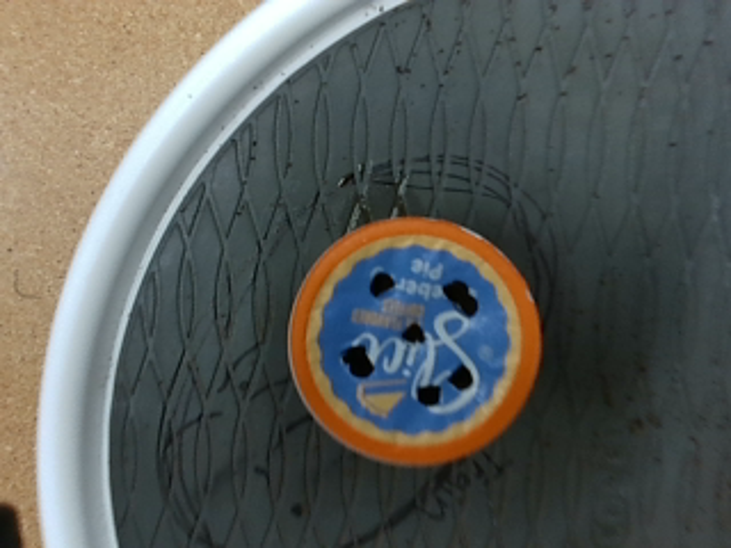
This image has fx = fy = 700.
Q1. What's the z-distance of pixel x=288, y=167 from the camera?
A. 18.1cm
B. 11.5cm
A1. A

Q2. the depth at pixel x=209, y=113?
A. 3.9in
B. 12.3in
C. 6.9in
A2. C

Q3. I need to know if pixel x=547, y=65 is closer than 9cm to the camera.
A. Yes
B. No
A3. B

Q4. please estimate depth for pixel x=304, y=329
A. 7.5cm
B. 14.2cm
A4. B

